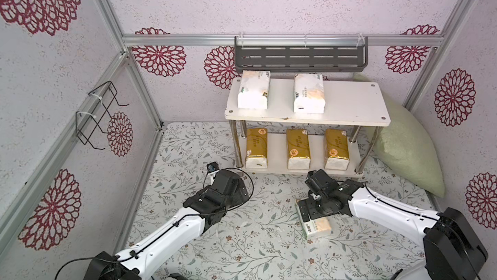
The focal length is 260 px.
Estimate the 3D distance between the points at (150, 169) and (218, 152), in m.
0.295
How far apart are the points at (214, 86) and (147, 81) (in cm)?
28.6
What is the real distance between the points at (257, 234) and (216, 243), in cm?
14.0
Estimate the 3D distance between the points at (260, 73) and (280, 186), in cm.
44.5
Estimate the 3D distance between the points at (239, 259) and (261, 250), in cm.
7.9
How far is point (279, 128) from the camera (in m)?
1.230
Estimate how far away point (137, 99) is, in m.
1.118
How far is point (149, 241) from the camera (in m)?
0.480
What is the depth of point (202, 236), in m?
0.891
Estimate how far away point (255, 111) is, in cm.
79.0
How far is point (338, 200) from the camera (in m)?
0.625
